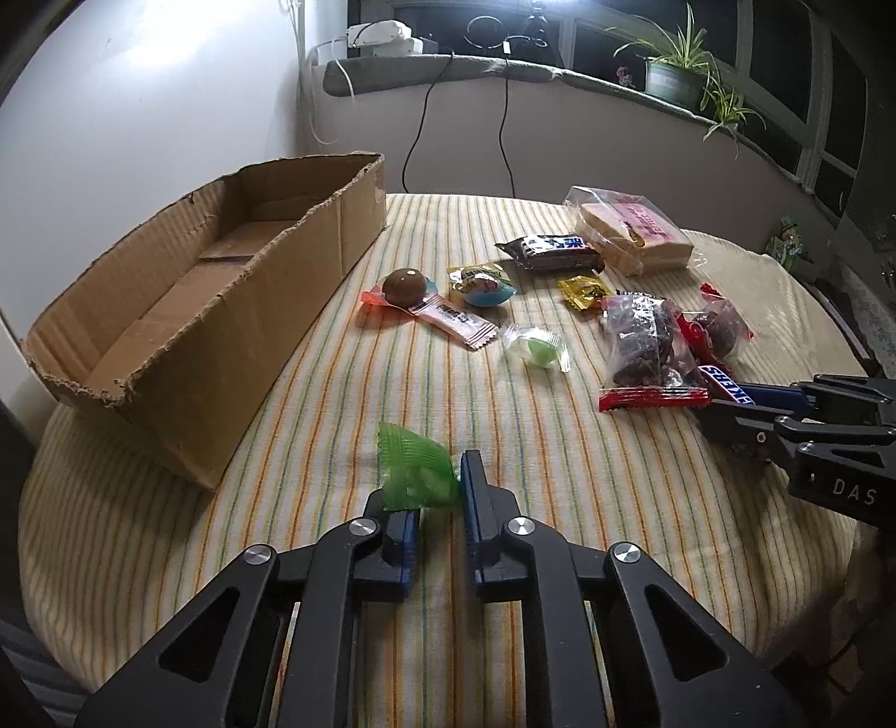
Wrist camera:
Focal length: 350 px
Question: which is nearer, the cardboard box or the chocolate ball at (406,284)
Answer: the cardboard box

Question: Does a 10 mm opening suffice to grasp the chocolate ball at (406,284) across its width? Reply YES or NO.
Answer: NO

